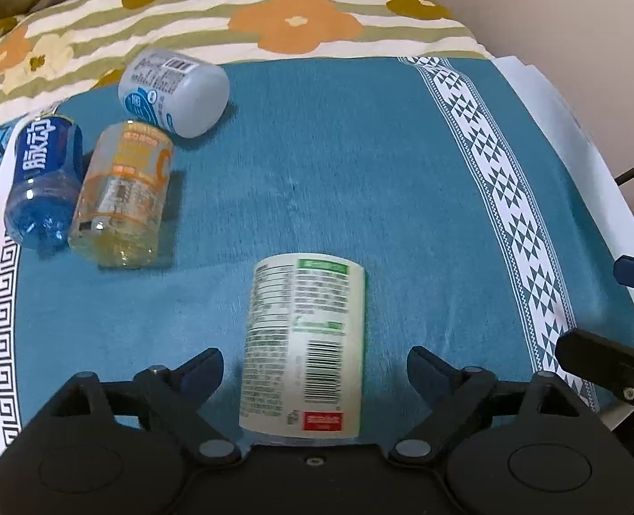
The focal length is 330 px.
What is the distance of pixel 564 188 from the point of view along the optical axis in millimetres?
278

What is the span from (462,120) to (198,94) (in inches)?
9.58

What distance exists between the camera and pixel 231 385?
18.1 centimetres

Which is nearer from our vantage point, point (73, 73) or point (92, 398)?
point (92, 398)

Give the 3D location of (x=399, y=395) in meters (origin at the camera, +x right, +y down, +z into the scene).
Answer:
(0.052, 0.086, 0.191)

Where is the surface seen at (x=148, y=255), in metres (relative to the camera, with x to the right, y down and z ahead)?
(-0.103, -0.002, 0.187)

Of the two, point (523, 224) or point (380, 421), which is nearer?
point (380, 421)

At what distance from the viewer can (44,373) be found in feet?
0.53

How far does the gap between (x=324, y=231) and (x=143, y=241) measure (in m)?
0.12

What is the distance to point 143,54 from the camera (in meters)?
0.20

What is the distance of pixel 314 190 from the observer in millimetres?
236

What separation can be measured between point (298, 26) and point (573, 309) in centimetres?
70.6

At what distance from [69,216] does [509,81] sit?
1.593 feet

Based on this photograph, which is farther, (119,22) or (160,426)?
(119,22)

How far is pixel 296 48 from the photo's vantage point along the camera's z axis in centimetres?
56.7

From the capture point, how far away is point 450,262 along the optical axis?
22.9 cm

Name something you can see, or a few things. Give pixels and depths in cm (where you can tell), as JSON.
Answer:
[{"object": "teal cloth", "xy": [367, 168], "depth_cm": 24.9}, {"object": "cup", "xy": [306, 346]}]

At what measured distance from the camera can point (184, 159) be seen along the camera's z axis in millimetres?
233
